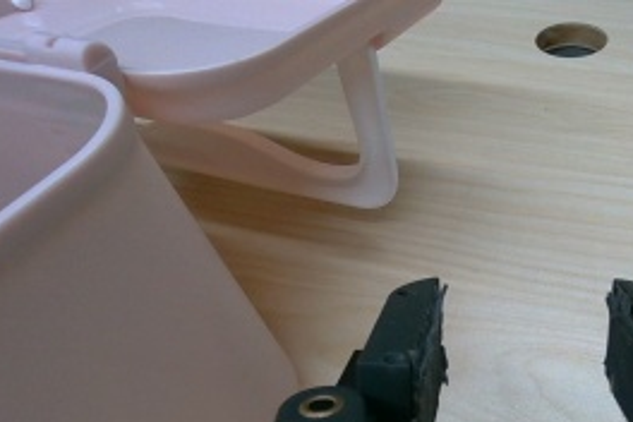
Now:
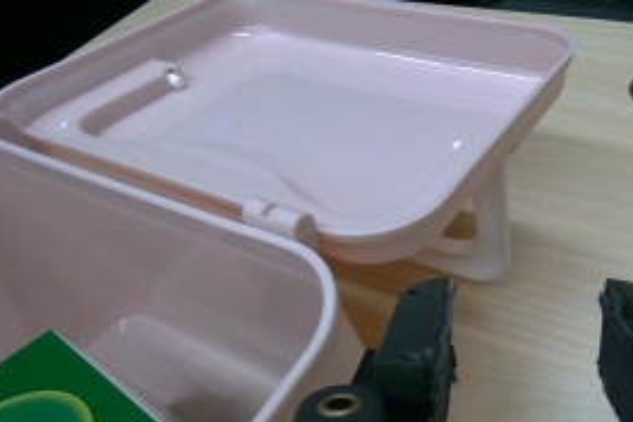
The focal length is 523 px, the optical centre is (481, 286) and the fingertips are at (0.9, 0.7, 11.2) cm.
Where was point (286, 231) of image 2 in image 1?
[75, 61]
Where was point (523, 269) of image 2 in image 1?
[422, 203]
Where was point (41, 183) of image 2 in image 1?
out of view
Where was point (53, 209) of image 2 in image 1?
out of view
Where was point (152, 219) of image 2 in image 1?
out of view
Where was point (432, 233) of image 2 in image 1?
[272, 91]
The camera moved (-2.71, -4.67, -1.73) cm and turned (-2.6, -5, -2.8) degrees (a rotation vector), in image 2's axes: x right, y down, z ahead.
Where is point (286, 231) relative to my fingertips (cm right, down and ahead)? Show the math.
Match in image 1: (75, 61)
Lens distortion: small
Without the rotation = (75, 61) rotated by (2.6, 5, 2.8) degrees = (148, 29)
Disparity in y = 29 − 231 = -202 px
Pixels from centre = 29 − 286 = -257 px
Depth = (focal length × move down − pixels from centre × move ahead) / disparity = (523 × (-4.67) − (-257) × (-1.73)) / (-202) = (-2442.41 − 444.61) / (-202) = -2887.02 / (-202) = 14.3 cm
Right of the camera = (x − centre x) × depth / focal length = (286 − 481) × 14.3 / 523 = -5.3 cm
Down from the camera = (y − centre y) × depth / focal length = (231 − 286) × 14.3 / 523 = -1.5 cm
From the fingertips = (right, down, depth) − fingertips = (-5.3, -1.5, 14.3) − (0.9, 0.7, 11.2) = (-6.2, -2.2, 3.1) cm
Between the fingers? no
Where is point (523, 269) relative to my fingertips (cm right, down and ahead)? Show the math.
Match in image 1: (422, 203)
Lens distortion: small
Without the rotation = (422, 203) rotated by (2.6, 5, 2.8) degrees = (472, 177)
Disparity in y = 177 − 269 = -92 px
Pixels from centre = 177 − 286 = -109 px
Depth = (focal length × move down − pixels from centre × move ahead) / disparity = (523 × (-4.67) − (-109) × (-1.73)) / (-92) = (-2442.41 − 188.57) / (-92) = -2630.98 / (-92) = 28.6 cm
Right of the camera = (x − centre x) × depth / focal length = (523 − 481) × 28.6 / 523 = 2.3 cm
Down from the camera = (y − centre y) × depth / focal length = (269 − 286) × 28.6 / 523 = -0.9 cm
From the fingertips = (right, down, depth) − fingertips = (2.3, -0.9, 28.6) − (0.9, 0.7, 11.2) = (1.4, -1.6, 17.4) cm
Between the fingers? no
